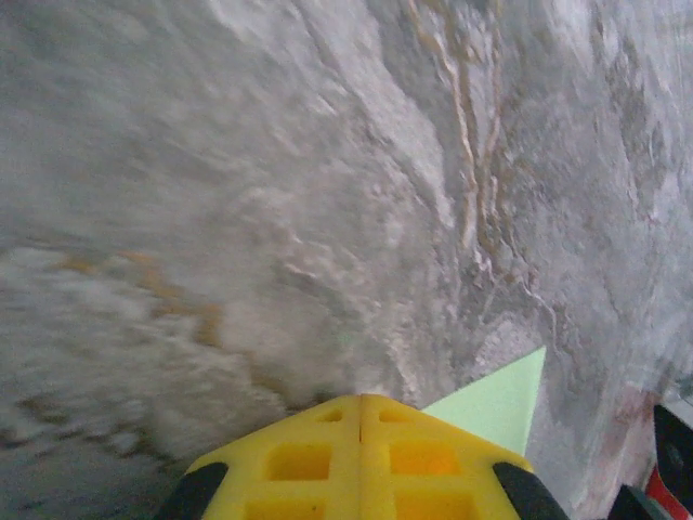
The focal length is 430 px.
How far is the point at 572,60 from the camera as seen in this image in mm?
130

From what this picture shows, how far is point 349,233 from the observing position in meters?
0.082

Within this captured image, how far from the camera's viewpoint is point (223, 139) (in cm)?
6.1

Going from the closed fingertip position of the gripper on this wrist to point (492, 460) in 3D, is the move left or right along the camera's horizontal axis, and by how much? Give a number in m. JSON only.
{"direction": "right", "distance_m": 0.020}

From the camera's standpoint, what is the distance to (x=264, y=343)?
0.243 feet

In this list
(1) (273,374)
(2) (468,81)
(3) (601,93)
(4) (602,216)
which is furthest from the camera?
(4) (602,216)

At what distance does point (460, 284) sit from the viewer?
113mm

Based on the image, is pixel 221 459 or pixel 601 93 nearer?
pixel 221 459

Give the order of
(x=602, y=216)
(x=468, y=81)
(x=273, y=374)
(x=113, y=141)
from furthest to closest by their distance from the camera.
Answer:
(x=602, y=216), (x=468, y=81), (x=273, y=374), (x=113, y=141)

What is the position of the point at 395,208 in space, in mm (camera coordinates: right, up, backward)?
(9, 11, -90)

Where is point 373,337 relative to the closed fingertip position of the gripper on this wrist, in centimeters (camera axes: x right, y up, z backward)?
(0.3, 1.8, -0.1)

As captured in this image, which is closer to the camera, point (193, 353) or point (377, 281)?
point (193, 353)

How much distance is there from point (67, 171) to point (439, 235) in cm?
7.6

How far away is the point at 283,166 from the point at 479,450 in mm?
54

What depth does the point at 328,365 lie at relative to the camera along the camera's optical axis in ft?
0.282

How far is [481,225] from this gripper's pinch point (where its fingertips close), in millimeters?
60

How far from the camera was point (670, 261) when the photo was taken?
300mm

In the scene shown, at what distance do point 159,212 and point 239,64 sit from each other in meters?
0.024

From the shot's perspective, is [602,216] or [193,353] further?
[602,216]

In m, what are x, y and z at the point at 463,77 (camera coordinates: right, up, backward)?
(0.025, 0.041, -0.096)

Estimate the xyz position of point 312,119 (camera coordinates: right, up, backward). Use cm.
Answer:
(-0.7, 2.3, -7.1)

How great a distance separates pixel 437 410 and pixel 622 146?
0.141 m

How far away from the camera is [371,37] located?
7.5cm

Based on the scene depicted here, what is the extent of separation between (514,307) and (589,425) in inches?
6.04

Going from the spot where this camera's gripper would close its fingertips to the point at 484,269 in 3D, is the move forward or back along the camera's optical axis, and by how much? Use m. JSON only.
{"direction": "forward", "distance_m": 0.028}

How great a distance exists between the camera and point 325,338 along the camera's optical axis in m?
0.084

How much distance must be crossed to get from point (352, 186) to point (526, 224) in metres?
0.076
